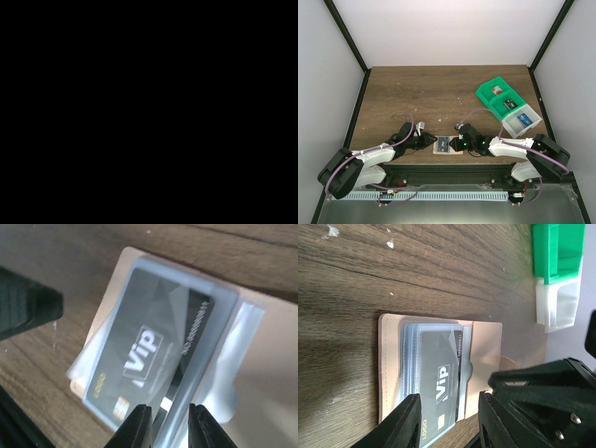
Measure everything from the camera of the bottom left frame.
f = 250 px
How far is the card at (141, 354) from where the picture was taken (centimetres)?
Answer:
Roughly 13.7 cm from the viewpoint.
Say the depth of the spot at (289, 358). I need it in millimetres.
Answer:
The spot at (289, 358) sits about 107 mm away.
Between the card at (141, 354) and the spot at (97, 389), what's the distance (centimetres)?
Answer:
Approximately 3.9 cm.
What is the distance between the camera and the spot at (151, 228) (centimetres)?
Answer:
Roughly 15.6 cm.
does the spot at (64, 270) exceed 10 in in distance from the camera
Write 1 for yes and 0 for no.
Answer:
0
